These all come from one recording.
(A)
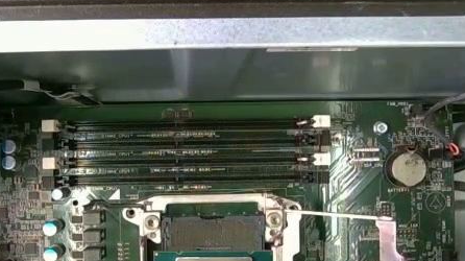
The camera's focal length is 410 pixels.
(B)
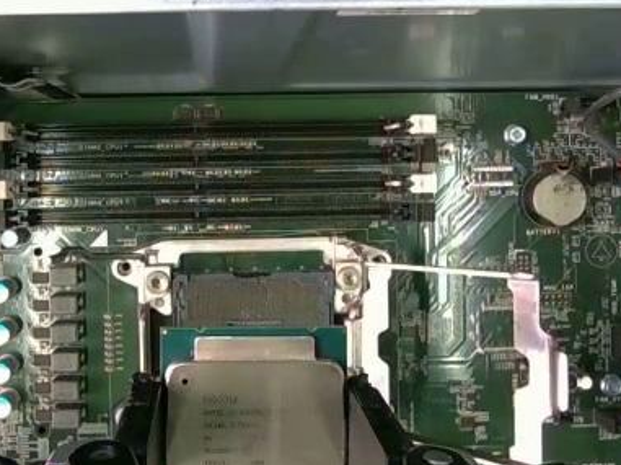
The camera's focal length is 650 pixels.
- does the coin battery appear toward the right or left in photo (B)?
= right
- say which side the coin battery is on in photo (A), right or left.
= right
